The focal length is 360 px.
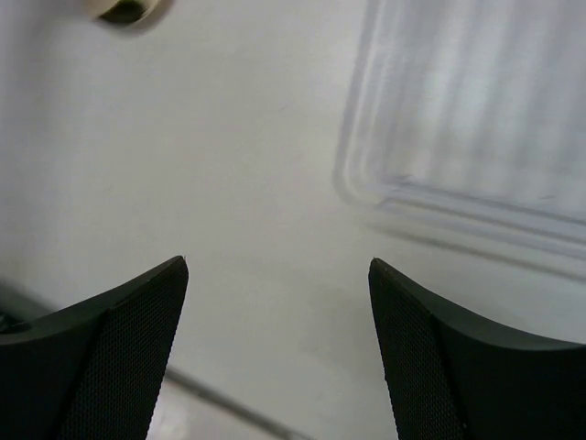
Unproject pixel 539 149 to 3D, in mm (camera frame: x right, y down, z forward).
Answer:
(199, -61, 286)

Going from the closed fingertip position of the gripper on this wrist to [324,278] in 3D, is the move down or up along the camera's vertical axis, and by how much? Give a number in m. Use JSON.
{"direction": "down", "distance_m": 0.037}

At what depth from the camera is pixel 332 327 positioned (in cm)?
37.3

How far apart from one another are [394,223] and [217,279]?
0.210 m

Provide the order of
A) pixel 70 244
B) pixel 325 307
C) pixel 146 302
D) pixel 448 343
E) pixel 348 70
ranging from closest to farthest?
pixel 448 343
pixel 146 302
pixel 348 70
pixel 325 307
pixel 70 244

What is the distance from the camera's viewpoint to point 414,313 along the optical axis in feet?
0.304

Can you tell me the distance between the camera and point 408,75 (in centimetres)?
31.4

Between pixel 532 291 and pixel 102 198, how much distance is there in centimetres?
49.2

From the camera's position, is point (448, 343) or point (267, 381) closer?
point (448, 343)

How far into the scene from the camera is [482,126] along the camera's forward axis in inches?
11.75

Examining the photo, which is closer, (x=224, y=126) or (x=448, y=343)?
(x=448, y=343)

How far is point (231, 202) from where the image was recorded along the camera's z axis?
0.397m

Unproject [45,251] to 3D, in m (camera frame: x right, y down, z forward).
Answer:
(-0.366, 0.039, 0.524)

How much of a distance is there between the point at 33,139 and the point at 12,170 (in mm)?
68

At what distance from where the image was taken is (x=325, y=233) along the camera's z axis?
36.2 cm

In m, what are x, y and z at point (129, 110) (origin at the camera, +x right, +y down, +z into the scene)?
(-0.198, -0.139, 0.431)

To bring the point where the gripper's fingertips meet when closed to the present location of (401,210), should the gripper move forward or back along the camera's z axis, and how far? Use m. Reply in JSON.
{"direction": "forward", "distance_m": 0.182}

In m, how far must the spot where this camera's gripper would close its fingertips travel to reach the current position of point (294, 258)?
0.229

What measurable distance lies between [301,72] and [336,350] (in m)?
0.283

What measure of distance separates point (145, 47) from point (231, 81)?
0.406 feet

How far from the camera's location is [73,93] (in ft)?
1.514

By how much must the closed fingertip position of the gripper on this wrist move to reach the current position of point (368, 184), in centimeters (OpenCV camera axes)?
(7.8, -5.5, 19.0)

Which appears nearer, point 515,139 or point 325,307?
point 515,139

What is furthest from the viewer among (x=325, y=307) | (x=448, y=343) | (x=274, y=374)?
(x=274, y=374)

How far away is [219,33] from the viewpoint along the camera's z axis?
1.230 ft

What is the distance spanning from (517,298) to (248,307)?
0.873ft

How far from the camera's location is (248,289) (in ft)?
1.324
